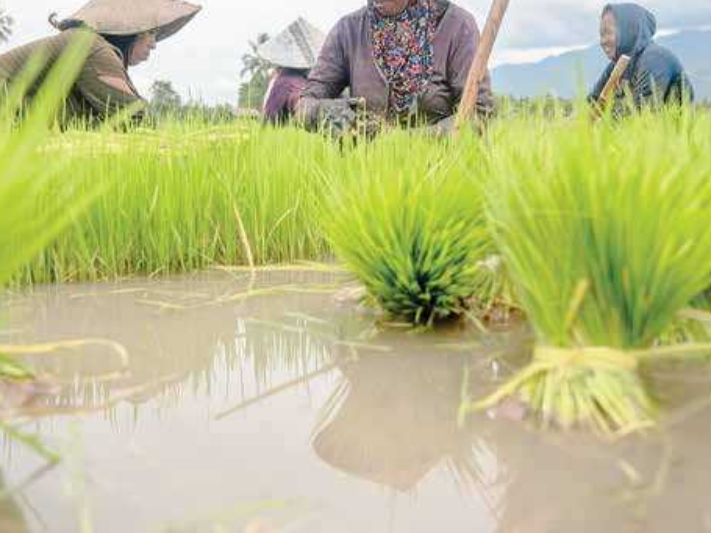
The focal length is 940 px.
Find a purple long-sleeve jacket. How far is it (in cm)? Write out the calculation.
Position in the image: (372, 83)
Edge pixels: (311, 69), (488, 74)
Size in the image = sqrt((488 - 311)**2 + (74 - 69)**2) = 177 px
Physical size ~ 44.7 cm
Distance from the camera = focal length * physical size / size in the image = 940 * 44.7 / 177 = 237.4 cm
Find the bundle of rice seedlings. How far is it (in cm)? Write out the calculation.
Position in the image: (607, 257)
Edge pixels: (566, 425), (641, 116)
Size in the image = sqrt((641 - 566)**2 + (425 - 116)**2) = 318 px
Physical size ~ 33.0 cm
Distance from the camera = focal length * physical size / size in the image = 940 * 33.0 / 318 = 97.5 cm
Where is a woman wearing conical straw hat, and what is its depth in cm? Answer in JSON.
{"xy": [391, 22], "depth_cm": 235.1}
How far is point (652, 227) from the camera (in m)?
0.963
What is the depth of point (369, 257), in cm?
122.5
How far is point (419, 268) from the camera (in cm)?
120.0
